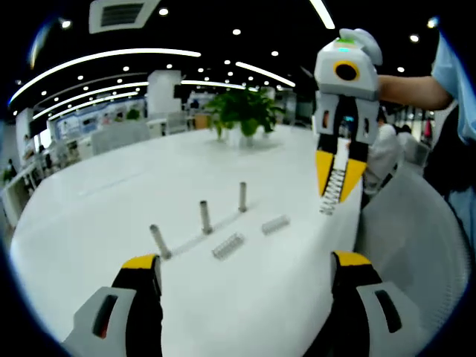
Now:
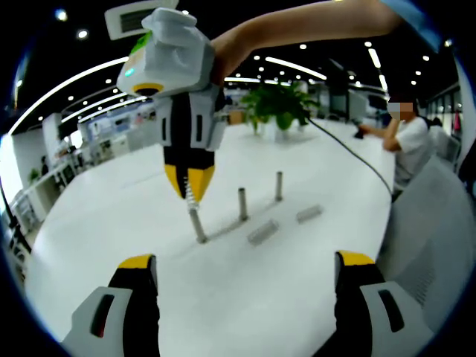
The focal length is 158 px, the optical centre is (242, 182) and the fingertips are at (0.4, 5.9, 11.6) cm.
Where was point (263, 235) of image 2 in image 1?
[228, 249]
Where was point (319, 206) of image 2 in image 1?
[285, 216]
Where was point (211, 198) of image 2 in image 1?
[173, 210]
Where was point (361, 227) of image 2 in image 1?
[330, 236]
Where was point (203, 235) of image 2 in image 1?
[166, 250]
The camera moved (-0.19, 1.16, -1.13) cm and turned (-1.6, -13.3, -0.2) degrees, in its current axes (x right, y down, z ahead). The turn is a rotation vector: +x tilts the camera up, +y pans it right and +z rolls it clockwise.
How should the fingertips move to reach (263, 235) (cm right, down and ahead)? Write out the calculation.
Same point in image 1: (228, 249)
Lens distortion: too large to triangulate
Depth ≈ 22.7 cm
Right of the camera ≈ 3.1 cm
Down from the camera ≈ 8.0 cm
Offset = (right, down, depth) - fingertips = (3.1, 8.0, 22.7) - (0.4, 5.9, 11.6) = (2.7, 2.1, 11.1) cm
Between the fingers? no
